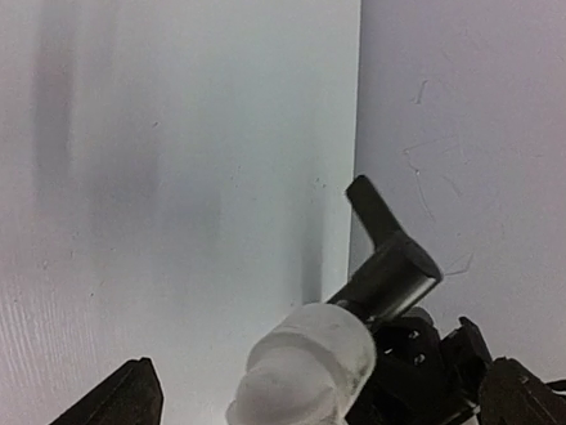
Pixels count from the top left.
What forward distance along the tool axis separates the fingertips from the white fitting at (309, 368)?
Approximately 0.019 m.
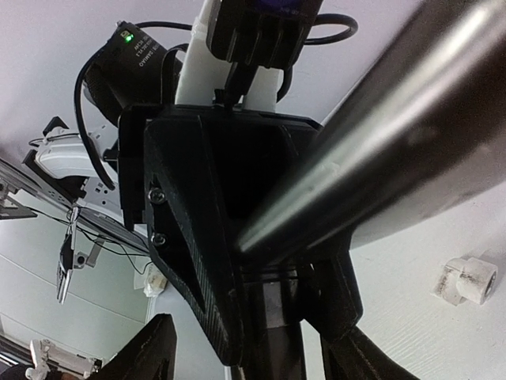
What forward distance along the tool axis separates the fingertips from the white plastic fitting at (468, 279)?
Approximately 0.060 m.
